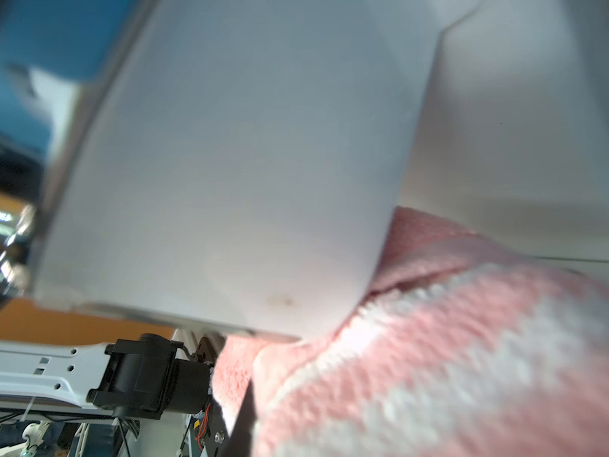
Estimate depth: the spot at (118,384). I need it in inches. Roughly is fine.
That's 11 in.
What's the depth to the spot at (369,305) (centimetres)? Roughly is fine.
Roughly 6 cm from the viewpoint.
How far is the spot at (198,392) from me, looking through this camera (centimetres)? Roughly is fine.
Approximately 36 cm.
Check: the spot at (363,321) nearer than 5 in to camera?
yep
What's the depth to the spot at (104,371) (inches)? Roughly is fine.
11 in.
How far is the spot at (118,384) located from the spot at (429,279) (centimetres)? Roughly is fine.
The distance is about 38 cm.
